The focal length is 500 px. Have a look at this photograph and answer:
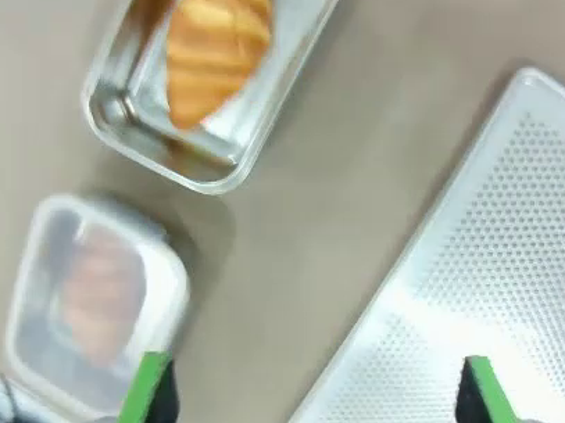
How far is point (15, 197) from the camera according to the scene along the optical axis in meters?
0.423

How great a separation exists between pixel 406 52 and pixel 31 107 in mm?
315

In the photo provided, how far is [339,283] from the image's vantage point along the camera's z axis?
40.6 cm

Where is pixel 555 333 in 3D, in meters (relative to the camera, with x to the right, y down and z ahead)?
(0.243, 0.109, 0.393)

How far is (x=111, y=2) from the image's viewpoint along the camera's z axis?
1.191ft

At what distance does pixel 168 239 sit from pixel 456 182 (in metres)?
0.234

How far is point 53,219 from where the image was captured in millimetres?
367

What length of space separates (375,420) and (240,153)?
10.86 inches

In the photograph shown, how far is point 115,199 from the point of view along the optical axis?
410mm

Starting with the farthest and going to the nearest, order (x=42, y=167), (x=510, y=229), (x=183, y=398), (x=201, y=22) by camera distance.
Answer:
(x=183, y=398), (x=42, y=167), (x=510, y=229), (x=201, y=22)

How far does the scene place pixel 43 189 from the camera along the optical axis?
0.417 metres

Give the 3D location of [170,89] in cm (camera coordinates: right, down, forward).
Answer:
(-8.0, -8.6, 34.4)

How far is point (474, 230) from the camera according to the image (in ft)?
1.240

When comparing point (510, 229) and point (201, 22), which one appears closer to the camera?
point (201, 22)

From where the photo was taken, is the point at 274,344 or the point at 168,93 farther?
the point at 274,344

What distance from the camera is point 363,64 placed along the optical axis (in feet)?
1.164

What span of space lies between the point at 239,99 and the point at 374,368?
0.255m

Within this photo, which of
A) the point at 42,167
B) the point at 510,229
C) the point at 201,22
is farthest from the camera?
the point at 42,167

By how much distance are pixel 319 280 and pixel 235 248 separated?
0.243 feet

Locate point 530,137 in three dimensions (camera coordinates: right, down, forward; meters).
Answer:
(0.191, -0.058, 0.352)

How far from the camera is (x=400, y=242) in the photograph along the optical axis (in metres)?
0.389

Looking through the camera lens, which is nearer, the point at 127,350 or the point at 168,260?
the point at 168,260

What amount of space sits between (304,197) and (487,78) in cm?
16.8
